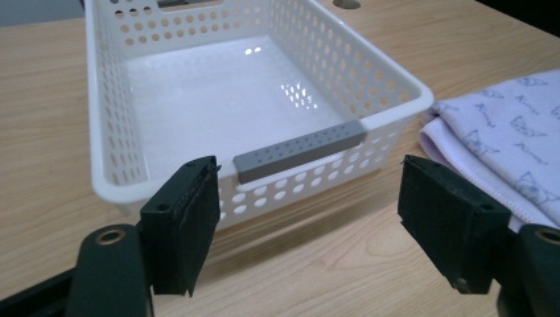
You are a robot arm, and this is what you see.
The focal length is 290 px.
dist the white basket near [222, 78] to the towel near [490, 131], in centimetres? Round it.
28 centimetres
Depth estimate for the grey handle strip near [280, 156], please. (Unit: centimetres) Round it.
15 centimetres
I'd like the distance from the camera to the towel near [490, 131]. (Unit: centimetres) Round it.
26 centimetres
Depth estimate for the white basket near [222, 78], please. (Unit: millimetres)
333 millimetres
